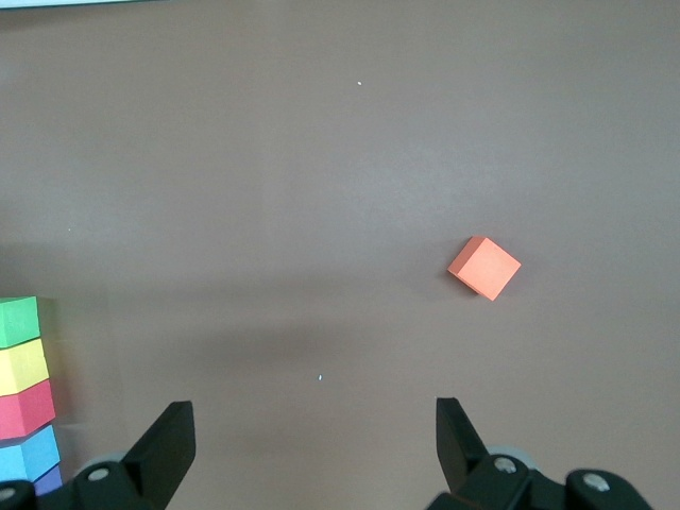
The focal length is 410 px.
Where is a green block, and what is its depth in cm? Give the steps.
Position in the image: (19, 326)
Edges: (18, 297), (20, 342)
Size in the image = √((20 − 18)² + (342 − 297)²) = 45 px
Real size ≈ 6.3 cm
Distance = focal length × real size / size in the image = 410 × 6.3 / 45 = 57.4 cm
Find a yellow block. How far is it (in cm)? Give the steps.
Position in the image: (22, 361)
Edges: (14, 346), (27, 388)
Size in the image = √((27 − 14)² + (388 − 346)²) = 44 px
Real size ≈ 6.3 cm
Distance = focal length × real size / size in the image = 410 × 6.3 / 44 = 58.7 cm
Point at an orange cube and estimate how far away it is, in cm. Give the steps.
Position in the image: (482, 266)
Edges: (463, 250), (506, 283)
Size in the image = √((506 − 463)² + (283 − 250)²) = 54 px
Real size ≈ 7.1 cm
Distance = focal length × real size / size in the image = 410 × 7.1 / 54 = 53.9 cm
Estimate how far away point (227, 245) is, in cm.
59.9
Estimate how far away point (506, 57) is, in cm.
56.9
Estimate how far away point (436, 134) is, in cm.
58.0
